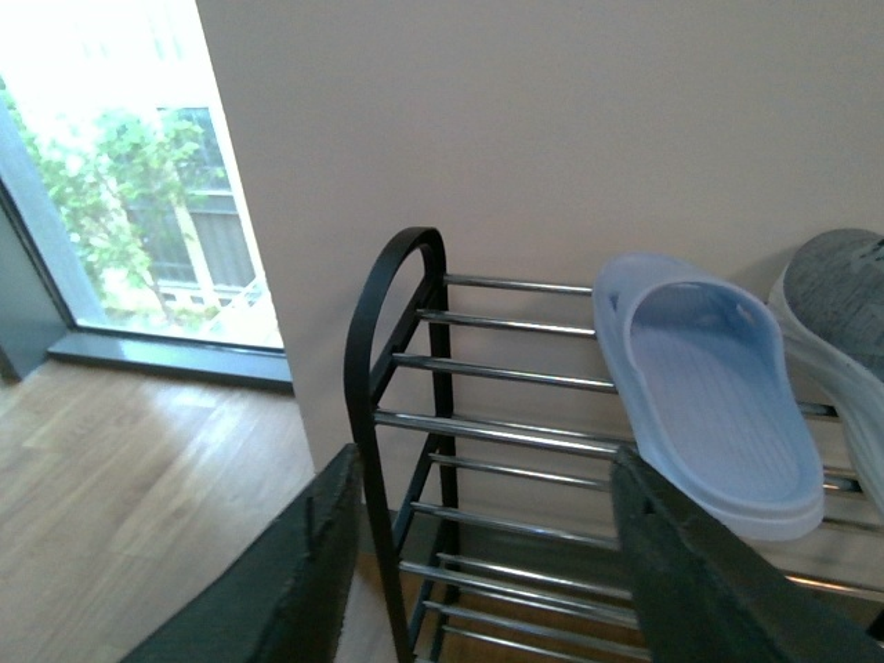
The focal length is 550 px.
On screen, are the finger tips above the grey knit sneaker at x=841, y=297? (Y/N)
N
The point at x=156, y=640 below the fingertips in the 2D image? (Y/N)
Y
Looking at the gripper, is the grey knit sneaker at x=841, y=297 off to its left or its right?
right
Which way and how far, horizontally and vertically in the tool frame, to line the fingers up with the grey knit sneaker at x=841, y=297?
right 21.7 cm, down 6.5 cm
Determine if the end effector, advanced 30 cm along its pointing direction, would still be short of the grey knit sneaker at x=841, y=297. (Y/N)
N
